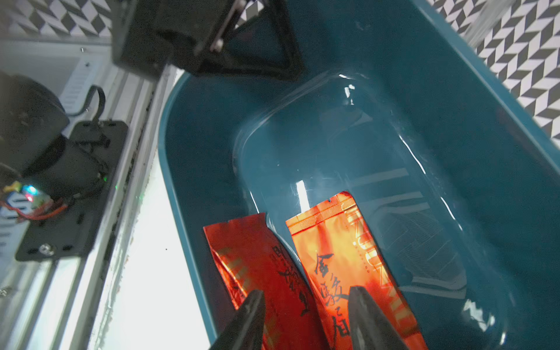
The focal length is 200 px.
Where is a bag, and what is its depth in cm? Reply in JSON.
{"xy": [341, 259], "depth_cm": 13.6}
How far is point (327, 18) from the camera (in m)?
0.160
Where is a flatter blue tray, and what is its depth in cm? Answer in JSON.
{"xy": [397, 123], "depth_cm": 17.8}
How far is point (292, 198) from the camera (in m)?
0.188
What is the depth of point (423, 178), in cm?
17.0
